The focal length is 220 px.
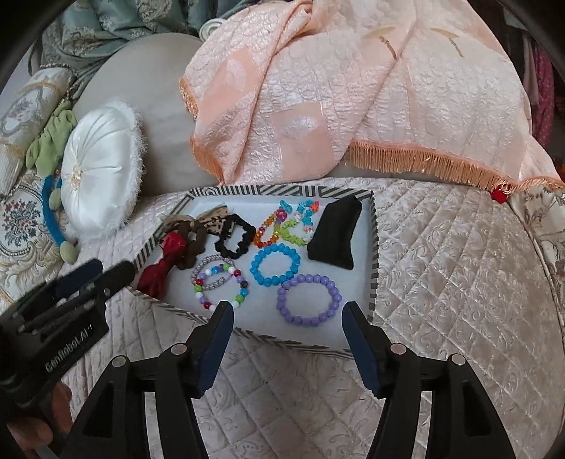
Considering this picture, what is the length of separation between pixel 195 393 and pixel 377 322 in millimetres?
191

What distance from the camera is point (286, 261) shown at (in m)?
0.273

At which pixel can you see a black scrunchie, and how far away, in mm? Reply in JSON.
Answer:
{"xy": [235, 237], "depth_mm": 318}

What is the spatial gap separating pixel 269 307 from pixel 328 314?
0.065m

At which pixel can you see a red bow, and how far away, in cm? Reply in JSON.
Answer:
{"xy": [159, 275], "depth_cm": 26.1}

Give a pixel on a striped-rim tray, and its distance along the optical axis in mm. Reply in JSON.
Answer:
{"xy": [373, 254], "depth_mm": 228}

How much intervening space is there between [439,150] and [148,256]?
535 mm

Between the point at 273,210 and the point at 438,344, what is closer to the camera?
the point at 438,344

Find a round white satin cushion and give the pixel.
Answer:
(100, 166)

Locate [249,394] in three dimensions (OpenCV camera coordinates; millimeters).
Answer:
(-33, 137, 173)

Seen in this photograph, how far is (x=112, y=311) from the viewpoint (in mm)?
267

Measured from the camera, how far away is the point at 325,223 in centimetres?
26.8

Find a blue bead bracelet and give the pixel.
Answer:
[275, 265]

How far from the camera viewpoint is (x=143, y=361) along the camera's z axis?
68 mm

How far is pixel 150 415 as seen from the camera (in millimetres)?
153

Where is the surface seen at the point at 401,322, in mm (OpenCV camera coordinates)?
(122, 75, 194)

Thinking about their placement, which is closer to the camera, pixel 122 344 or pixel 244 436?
pixel 244 436

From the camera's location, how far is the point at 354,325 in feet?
0.320

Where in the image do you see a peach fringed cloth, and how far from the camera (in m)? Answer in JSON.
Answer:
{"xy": [353, 88], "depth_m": 0.260}

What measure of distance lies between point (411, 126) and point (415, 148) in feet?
0.135

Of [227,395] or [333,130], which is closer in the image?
[227,395]

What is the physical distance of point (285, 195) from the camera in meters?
0.341

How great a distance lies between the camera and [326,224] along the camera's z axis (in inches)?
10.47
